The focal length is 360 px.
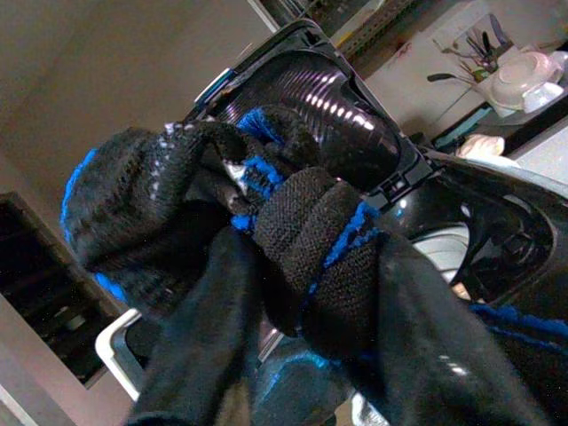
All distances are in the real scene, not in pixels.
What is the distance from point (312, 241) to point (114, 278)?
5.5 centimetres

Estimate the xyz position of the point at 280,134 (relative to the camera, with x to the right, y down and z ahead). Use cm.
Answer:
(-0.1, -2.1, 10.1)

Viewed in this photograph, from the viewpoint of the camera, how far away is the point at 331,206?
0.082 meters

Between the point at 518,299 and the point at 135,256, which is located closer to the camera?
the point at 135,256

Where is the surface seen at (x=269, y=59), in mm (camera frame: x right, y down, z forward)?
(-29, -293, 703)

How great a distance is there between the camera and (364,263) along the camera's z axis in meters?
0.079

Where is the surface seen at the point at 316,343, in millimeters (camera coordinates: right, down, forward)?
(8, 32, 84)

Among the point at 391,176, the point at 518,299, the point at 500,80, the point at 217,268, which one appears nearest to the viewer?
the point at 217,268

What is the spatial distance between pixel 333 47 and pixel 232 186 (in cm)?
68.7

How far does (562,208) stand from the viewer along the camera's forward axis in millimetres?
345

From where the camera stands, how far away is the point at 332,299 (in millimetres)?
79

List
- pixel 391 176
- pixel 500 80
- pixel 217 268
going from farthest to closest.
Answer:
pixel 500 80 → pixel 391 176 → pixel 217 268

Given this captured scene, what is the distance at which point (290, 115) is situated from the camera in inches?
4.07

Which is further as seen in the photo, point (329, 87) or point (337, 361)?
point (329, 87)

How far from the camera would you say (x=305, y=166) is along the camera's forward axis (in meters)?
0.097

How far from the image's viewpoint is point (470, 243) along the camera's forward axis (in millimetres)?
458

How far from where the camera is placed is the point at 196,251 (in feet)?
0.307

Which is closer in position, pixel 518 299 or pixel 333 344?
pixel 333 344

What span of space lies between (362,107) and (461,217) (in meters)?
0.268

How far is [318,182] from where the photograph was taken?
0.287 feet

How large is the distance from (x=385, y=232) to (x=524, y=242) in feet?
1.186

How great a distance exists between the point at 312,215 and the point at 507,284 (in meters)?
0.351

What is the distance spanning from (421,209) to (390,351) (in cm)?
61.3
